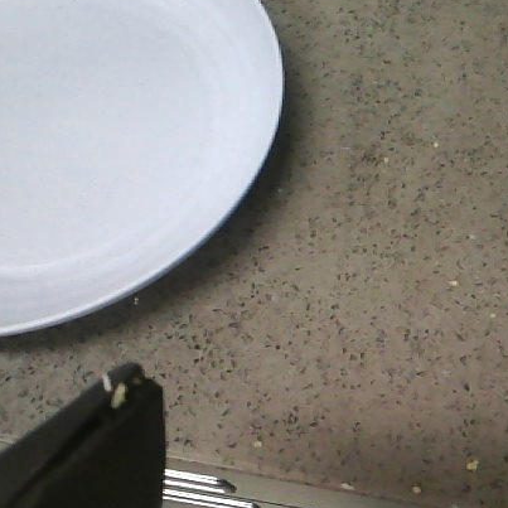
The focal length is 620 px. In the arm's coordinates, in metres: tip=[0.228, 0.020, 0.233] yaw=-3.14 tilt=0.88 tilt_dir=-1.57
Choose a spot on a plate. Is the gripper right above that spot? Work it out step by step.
Plate: pixel (109, 75)
Spot straight below the gripper: (352, 495)
Error right in the image ≈ -0.117 m
Error up in the image ≈ 0.196 m
Image right, in the arm's axes = (cos(yaw), sin(yaw)) = (cos(-3.14), sin(-3.14)) = (-1.000, -0.002)
Image up, in the arm's axes = (-sin(yaw), cos(yaw)) = (0.002, -1.000)
Move = error right · image right + error up · image up = -0.117 · (-1.000, -0.002) + 0.196 · (0.002, -1.000) = (0.117, -0.196) m
New position = tip + move = (0.228, 0.020) + (0.117, -0.196) = (0.345, -0.176) m
Length of the move = √(0.117² + (-0.196)²) = 0.228 m
Lined up (within 0.02 m)? 0.228 ≥ 0.02, so no
